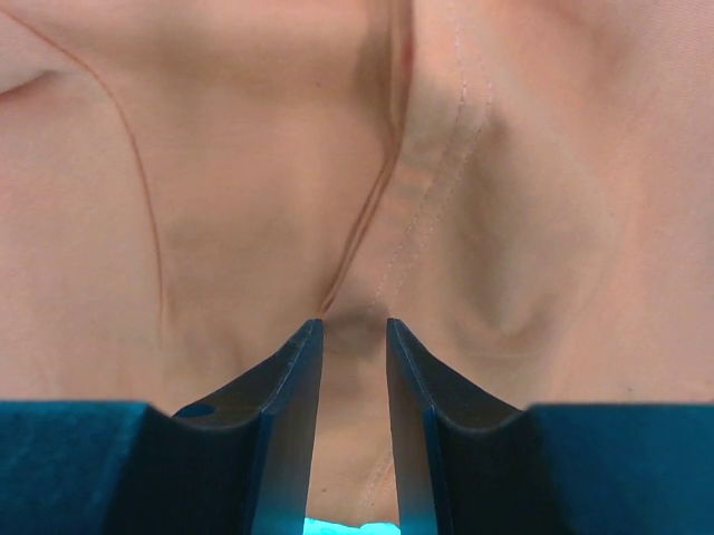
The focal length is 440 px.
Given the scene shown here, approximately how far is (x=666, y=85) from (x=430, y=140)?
0.249 feet

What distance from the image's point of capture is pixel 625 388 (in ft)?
0.588

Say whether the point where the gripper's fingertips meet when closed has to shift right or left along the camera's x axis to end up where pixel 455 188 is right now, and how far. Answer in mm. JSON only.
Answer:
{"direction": "right", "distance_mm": 34}

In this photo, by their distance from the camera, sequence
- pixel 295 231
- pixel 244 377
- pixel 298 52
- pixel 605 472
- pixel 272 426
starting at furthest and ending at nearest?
pixel 295 231, pixel 298 52, pixel 244 377, pixel 272 426, pixel 605 472

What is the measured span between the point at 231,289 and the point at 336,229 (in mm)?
43

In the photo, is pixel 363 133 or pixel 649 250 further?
pixel 649 250

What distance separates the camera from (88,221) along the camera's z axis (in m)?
0.141

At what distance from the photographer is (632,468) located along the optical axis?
3.1cm

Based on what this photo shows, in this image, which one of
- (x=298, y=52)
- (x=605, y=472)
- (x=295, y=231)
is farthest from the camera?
(x=295, y=231)

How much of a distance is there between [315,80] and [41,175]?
90 millimetres

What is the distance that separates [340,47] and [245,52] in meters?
0.027

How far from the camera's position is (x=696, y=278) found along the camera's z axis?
16.1cm

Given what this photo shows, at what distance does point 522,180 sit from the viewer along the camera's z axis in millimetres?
144

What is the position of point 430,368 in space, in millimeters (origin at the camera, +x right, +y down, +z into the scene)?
(16, 22, 98)

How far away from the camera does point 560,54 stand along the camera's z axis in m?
0.129

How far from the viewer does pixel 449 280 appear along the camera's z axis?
156mm

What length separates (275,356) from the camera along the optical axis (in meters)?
0.107

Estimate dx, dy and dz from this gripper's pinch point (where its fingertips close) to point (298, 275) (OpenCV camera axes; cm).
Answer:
(-1.9, -1.8, 0.3)

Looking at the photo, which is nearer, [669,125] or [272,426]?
[272,426]

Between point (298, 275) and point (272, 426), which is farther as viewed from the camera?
point (298, 275)

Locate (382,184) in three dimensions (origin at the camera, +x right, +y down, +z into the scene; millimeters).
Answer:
(8, -28, 141)

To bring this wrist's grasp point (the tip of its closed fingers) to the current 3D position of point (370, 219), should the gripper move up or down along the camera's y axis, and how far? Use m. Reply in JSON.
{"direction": "up", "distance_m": 0.037}

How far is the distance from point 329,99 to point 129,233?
78 millimetres

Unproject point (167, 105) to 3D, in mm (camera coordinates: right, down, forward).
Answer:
(-56, -50, 129)

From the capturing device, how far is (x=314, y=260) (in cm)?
15.0

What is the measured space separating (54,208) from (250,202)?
6.3cm

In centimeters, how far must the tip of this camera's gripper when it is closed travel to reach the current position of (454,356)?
4.5
